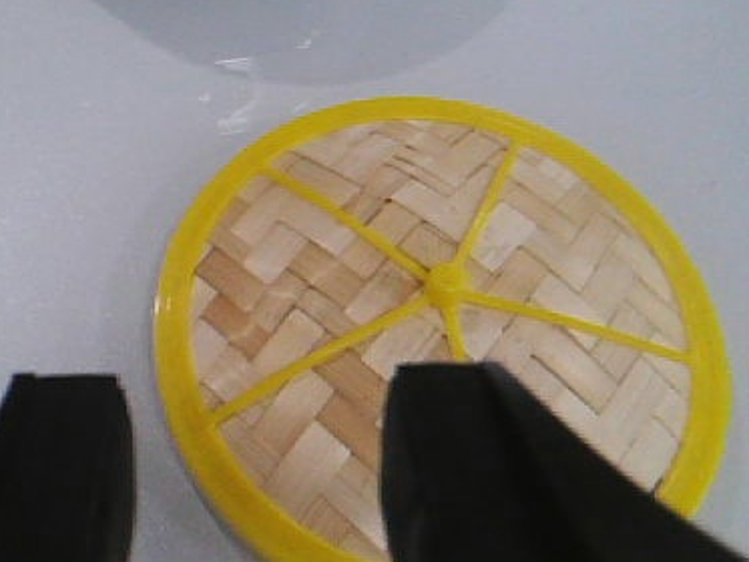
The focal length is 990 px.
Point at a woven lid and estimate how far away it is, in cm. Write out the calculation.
Pixel: (388, 235)
Edges: (173, 432), (681, 247)
Apparent span = sqrt((681 - 173)^2 + (432 - 247)^2) = 541 px
Real span ≈ 22.1 cm
Depth = focal length * real span / apparent span = 990 * 22.1 / 541 = 40.4 cm
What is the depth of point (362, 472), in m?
0.35
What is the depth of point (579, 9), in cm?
51.2
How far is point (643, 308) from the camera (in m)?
0.39
